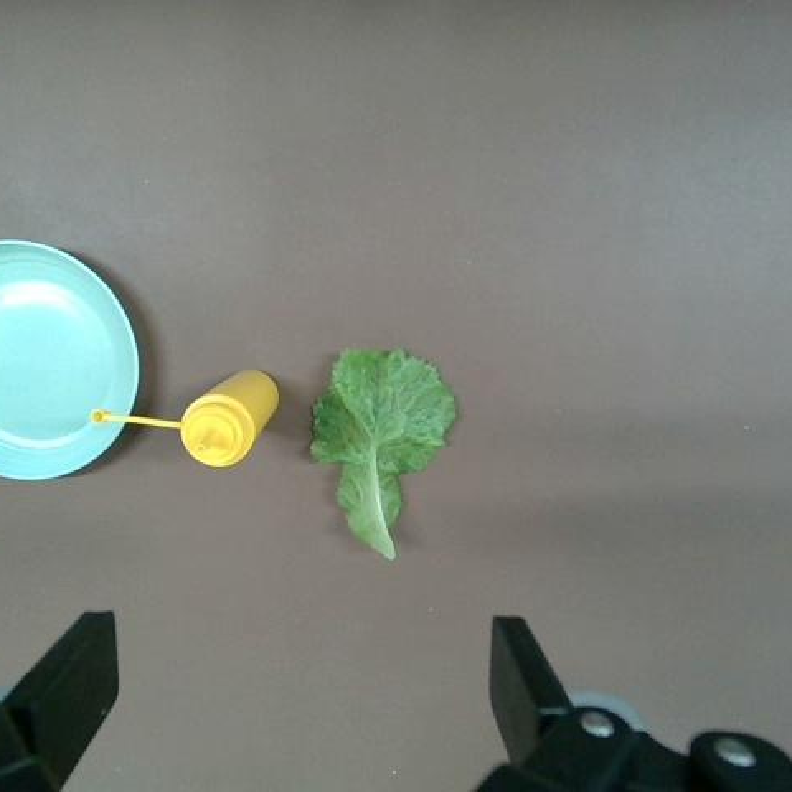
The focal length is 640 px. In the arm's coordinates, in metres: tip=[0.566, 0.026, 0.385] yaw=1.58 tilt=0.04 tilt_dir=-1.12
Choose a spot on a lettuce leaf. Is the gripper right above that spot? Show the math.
Lettuce leaf: pixel (386, 411)
Spot straight below the gripper: (351, 411)
Gap right in the picture ≈ 0.029 m
Gap up in the picture ≈ -0.001 m
Picture right, in the arm's axes = (cos(yaw), sin(yaw)) = (cos(1.58), sin(1.58)) = (-0.009, 1.000)
Picture up, in the arm's axes = (-sin(yaw), cos(yaw)) = (-1.000, -0.009)
Move = gap right × picture right + gap up × picture up = 0.029 × (-0.009, 1.000) + (-0.001) × (-1.000, -0.009) = (0.001, 0.029) m
Goal = tip + move = (0.566, 0.026) + (0.001, 0.029) = (0.567, 0.055) m
Length of the move = √(0.001² + 0.029²) = 0.029 m
Lined up (within 0.02 m)? 0.029 ≥ 0.02, so no
